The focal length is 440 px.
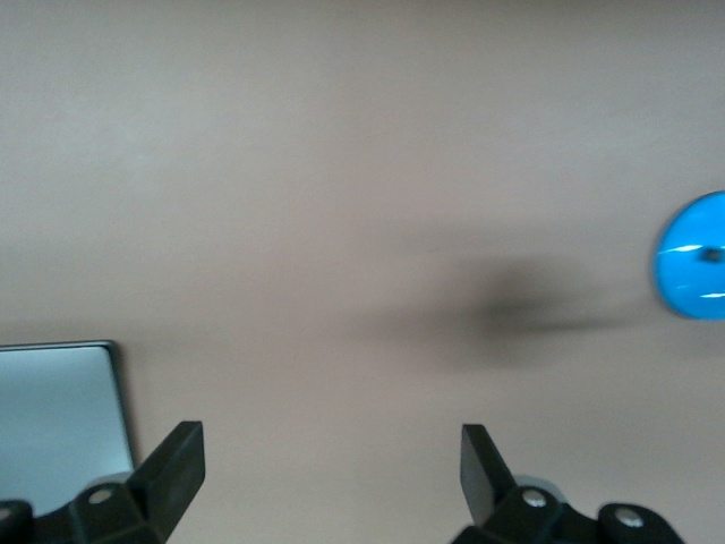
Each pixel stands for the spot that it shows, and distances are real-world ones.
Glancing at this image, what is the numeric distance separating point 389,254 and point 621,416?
33.5 centimetres

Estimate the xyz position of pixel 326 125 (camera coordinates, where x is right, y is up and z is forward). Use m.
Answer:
(-0.036, 0.139, 0.410)

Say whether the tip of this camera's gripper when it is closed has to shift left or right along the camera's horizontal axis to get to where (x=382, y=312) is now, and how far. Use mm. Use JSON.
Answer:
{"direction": "right", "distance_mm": 28}

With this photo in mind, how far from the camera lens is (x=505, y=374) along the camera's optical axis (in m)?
0.481

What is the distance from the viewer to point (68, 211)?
1.347ft

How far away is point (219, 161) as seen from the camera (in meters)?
0.411

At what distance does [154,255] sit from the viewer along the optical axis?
0.425 metres

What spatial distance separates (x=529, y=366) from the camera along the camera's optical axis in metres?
0.481

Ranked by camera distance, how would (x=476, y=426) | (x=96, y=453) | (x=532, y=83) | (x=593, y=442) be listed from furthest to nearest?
1. (x=593, y=442)
2. (x=96, y=453)
3. (x=532, y=83)
4. (x=476, y=426)

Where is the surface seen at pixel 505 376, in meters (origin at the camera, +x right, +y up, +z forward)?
(0.155, -0.113, 0.481)

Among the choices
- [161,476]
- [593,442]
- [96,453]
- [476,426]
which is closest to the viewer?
[161,476]

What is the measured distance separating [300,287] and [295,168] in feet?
0.383

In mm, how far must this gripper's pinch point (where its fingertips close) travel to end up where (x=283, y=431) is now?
341

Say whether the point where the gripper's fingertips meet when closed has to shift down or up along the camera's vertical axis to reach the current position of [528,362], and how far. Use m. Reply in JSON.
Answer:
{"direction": "down", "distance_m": 0.037}

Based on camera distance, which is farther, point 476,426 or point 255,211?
point 255,211

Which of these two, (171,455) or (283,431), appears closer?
(171,455)

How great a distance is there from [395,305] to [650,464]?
37.4 cm

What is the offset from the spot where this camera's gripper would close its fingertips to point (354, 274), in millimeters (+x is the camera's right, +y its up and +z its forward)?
(-1, 59, 280)

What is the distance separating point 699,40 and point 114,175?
57.0cm

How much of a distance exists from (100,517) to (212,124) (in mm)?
371

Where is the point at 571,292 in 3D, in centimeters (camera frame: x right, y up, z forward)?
(22.0, -2.1, 46.5)

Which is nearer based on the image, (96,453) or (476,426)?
(476,426)

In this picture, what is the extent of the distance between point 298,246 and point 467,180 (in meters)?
0.178

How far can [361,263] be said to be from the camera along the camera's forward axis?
0.442m

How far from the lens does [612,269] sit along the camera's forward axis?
1.518 feet

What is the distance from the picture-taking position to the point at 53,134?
39.5 centimetres

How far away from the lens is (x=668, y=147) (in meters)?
0.438
